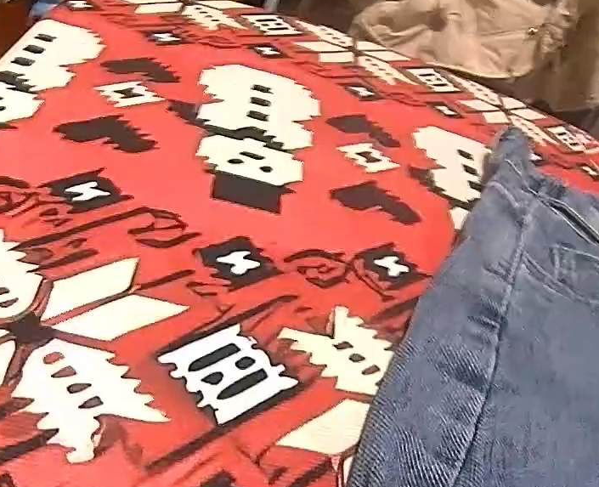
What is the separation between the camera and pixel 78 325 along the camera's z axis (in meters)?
0.190

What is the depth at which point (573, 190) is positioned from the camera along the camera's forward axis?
1.323ft

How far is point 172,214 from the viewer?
0.247 metres

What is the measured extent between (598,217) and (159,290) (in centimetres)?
28.6

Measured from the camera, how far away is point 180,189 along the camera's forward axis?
26.2 centimetres

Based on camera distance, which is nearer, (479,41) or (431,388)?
(431,388)

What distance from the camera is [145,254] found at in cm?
22.5

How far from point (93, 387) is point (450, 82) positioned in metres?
0.407

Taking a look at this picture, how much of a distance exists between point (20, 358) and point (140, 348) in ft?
0.125

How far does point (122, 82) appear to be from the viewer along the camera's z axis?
32.2 cm

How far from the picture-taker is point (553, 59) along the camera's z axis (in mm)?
1027

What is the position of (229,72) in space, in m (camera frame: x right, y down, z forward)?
(-0.042, -0.103, 0.369)

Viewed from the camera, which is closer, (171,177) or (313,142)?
(171,177)

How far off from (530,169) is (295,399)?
0.261 m

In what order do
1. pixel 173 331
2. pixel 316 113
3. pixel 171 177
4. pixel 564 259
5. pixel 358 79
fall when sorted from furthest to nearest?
pixel 358 79 → pixel 316 113 → pixel 564 259 → pixel 171 177 → pixel 173 331

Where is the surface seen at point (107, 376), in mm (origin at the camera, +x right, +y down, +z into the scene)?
(-57, 37, 179)

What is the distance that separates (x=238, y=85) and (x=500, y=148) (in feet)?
0.533

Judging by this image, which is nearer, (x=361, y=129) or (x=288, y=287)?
(x=288, y=287)

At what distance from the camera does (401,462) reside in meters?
0.180

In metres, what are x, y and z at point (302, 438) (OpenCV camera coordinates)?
(0.001, 0.058, 0.183)

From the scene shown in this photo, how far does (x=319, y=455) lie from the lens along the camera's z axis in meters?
0.179

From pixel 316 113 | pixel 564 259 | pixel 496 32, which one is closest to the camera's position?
pixel 564 259

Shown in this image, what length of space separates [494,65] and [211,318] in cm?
89.0
